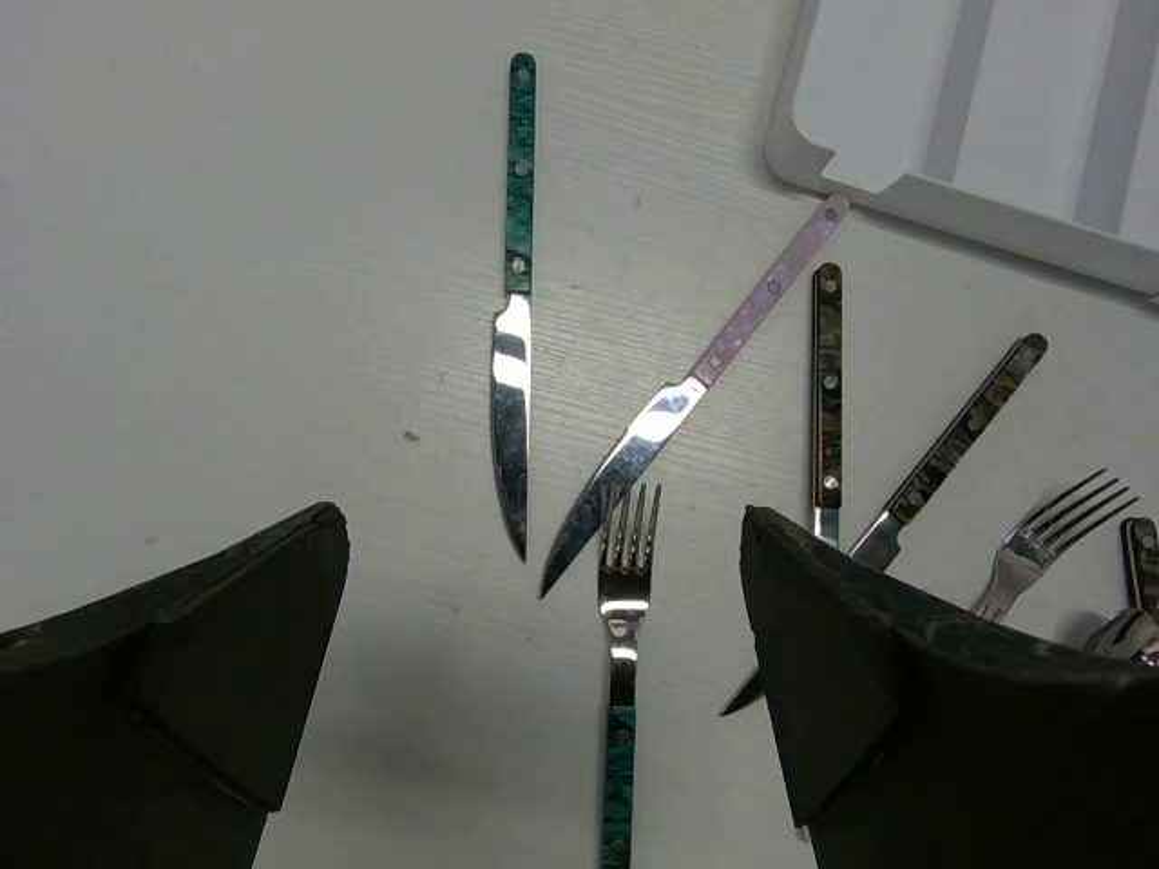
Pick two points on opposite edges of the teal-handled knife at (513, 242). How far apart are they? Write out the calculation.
Physical span ≈ 22.2 cm
Edges: (507, 531), (517, 54)
Apparent span = √((517 − 507)² + (531 − 54)²) = 477 px
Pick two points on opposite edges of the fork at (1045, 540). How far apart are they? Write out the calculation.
Physical span ≈ 8.4 cm
Edges: (985, 593), (1116, 478)
Apparent span = √((1116 − 985)² + (593 − 478)²) = 174 px
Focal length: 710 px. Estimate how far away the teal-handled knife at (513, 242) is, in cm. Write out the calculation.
Depth = focal length × physical span / apparent span = 710 × 22.2 / 477 = 33.0 cm
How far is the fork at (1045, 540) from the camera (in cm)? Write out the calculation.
Depth = focal length × physical span / apparent span = 710 × 8.4 / 174 = 34.3 cm
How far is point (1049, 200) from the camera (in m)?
0.345
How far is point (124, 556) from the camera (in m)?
0.306
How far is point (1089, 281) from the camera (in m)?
0.350
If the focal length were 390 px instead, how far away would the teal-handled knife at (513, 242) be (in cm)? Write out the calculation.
Depth = focal length × physical span / apparent span = 390 × 22.2 / 477 = 18.2 cm
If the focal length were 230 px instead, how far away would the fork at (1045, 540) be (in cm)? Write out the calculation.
Depth = focal length × physical span / apparent span = 230 × 8.4 / 174 = 11.1 cm
